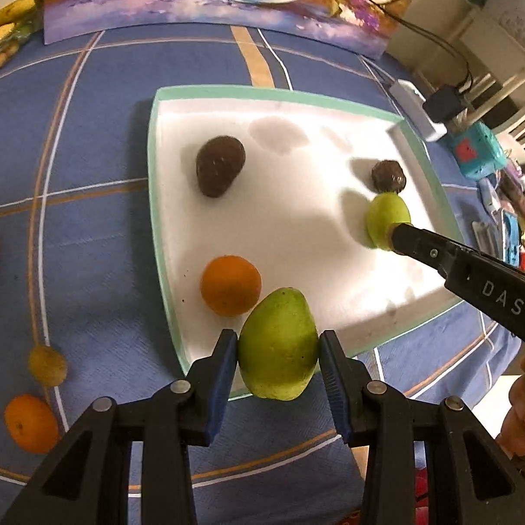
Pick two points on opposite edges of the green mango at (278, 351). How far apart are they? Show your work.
True size: about 5.2 cm
Edges: (278, 288), (278, 400)
Size in pixels = 400 - 288 = 112 px
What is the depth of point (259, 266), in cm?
18.4
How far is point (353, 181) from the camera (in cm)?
24.1
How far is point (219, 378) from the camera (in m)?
0.083
